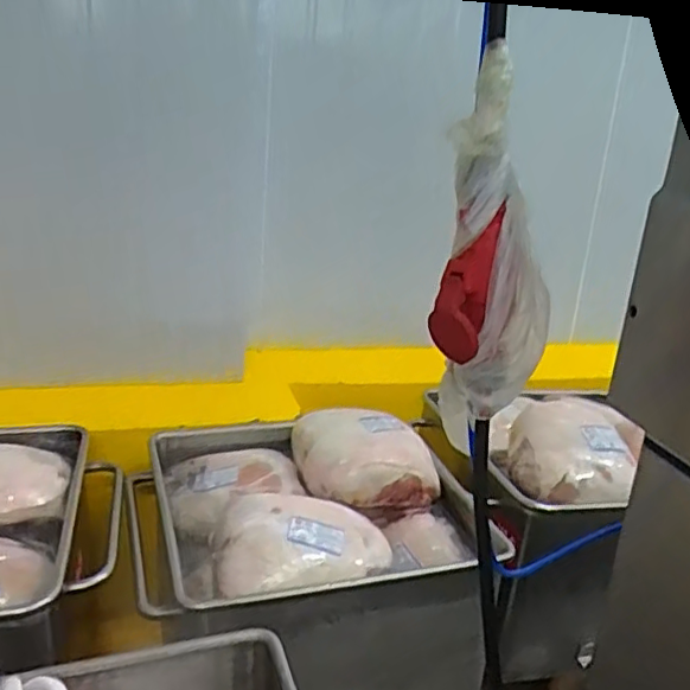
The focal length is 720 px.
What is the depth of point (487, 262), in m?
0.621
